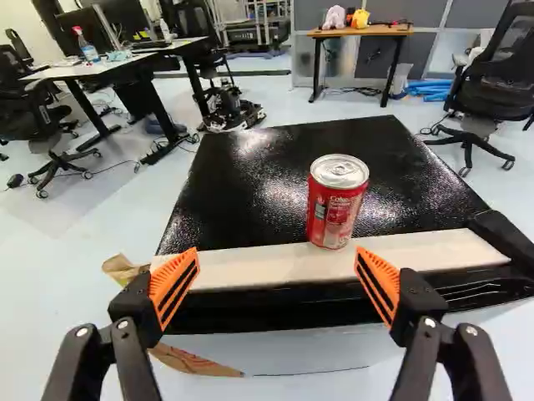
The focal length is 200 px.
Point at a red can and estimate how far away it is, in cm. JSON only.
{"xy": [335, 205], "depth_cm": 19.2}
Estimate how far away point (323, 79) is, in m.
2.79
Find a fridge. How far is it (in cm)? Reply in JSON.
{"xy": [251, 192], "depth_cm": 33.9}
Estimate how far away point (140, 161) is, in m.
1.91
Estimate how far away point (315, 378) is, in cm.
78.0
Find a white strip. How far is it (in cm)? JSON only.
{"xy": [251, 266], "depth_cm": 24.4}
